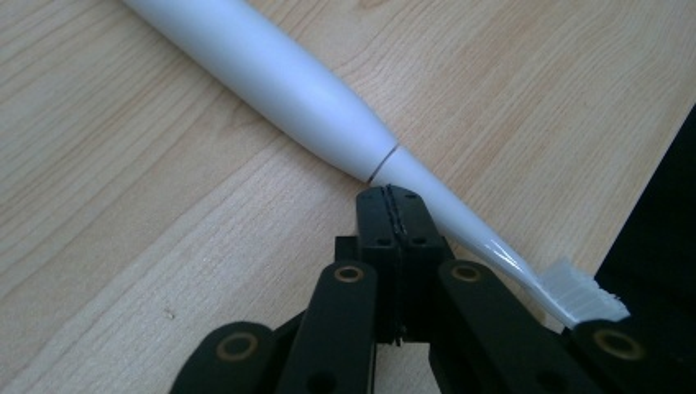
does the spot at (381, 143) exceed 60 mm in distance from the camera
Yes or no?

yes

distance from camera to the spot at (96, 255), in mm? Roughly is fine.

105 mm

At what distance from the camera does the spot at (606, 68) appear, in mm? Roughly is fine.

149 mm

